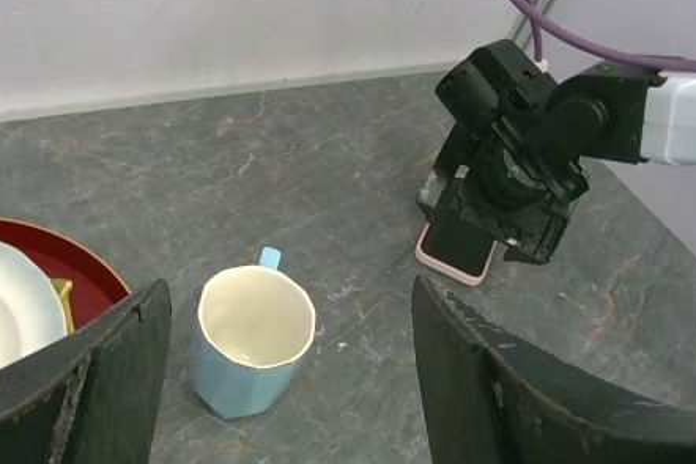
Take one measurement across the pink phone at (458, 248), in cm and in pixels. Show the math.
Real span ≈ 7.7 cm
Edges: (423, 233), (490, 263)
Apparent span = √((490 − 423)² + (263 − 233)²) = 73 px
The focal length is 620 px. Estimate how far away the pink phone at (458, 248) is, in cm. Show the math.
Distance from the camera = focal length × real span ÷ apparent span = 620 × 7.7 ÷ 73 = 65.4 cm
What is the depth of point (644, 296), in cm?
68.8
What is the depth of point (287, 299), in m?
0.444
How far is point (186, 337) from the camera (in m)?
0.525
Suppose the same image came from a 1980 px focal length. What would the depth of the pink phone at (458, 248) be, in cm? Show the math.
Distance from the camera = focal length × real span ÷ apparent span = 1980 × 7.7 ÷ 73 = 208.8 cm
